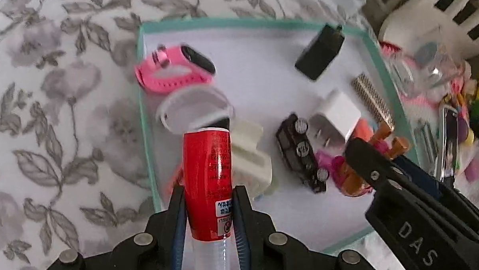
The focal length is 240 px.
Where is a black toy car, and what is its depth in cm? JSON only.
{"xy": [301, 152], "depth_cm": 18.6}
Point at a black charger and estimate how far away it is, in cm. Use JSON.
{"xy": [321, 52], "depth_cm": 21.2}
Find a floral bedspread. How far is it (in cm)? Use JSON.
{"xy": [9, 96], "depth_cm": 19.5}
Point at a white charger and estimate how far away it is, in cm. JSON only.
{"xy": [337, 116], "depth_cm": 20.5}
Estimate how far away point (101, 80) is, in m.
0.215
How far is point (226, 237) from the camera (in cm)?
11.1
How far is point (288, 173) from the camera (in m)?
0.208
